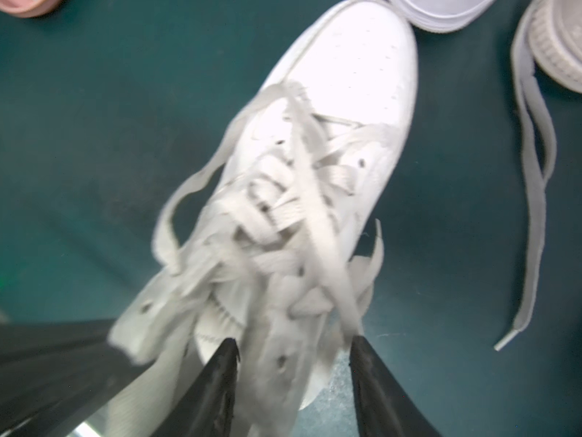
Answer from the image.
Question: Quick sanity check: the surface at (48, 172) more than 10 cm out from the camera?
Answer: yes

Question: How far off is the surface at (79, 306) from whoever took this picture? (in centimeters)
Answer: 19.5 cm

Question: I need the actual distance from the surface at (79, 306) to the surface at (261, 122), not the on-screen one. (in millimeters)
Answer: 202 mm

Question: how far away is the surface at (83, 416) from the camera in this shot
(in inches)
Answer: 3.3 in

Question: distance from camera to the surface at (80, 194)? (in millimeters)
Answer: 196 mm

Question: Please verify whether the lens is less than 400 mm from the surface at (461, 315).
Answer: yes

